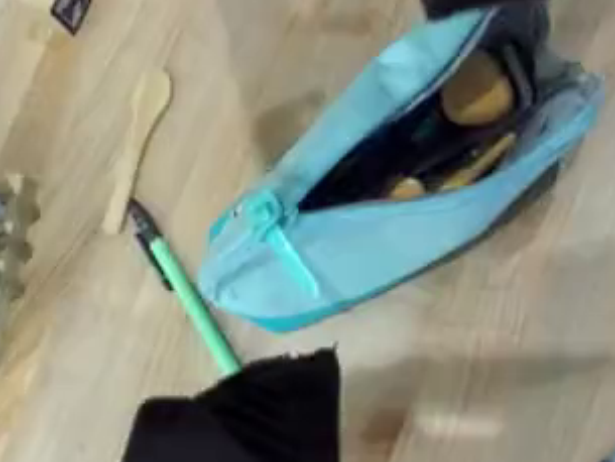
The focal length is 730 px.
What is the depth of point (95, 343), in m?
0.459
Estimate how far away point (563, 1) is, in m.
0.433
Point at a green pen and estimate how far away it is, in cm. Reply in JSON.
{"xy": [166, 263], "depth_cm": 44.8}
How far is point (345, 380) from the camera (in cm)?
42.3
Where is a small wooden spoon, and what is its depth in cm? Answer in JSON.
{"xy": [152, 95], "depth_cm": 47.3}
